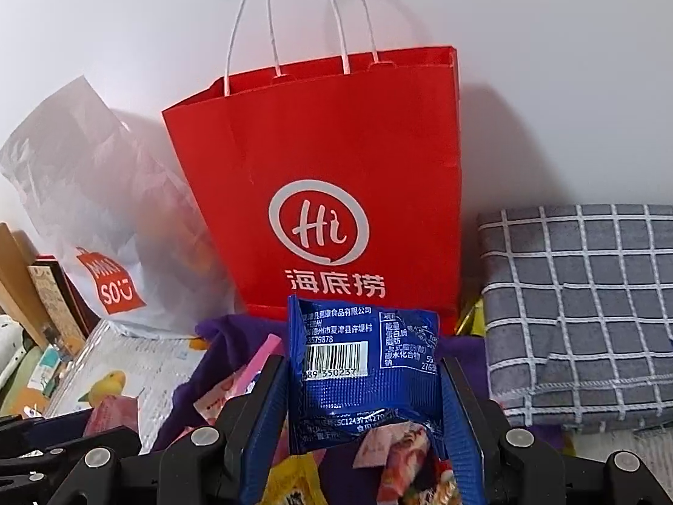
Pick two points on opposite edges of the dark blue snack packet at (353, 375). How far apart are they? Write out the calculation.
Physical span ≈ 4.4 cm
Edges: (291, 375), (438, 375)
Span in the image = 438 − 291 = 147 px
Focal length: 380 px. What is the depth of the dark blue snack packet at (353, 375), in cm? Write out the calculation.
Depth = focal length × physical span ÷ span in the image = 380 × 4.4 ÷ 147 = 11.4 cm
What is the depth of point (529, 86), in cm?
29.4
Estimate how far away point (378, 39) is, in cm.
29.1
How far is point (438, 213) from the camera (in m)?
0.273
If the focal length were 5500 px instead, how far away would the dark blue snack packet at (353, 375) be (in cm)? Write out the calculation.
Depth = focal length × physical span ÷ span in the image = 5500 × 4.4 ÷ 147 = 164.6 cm
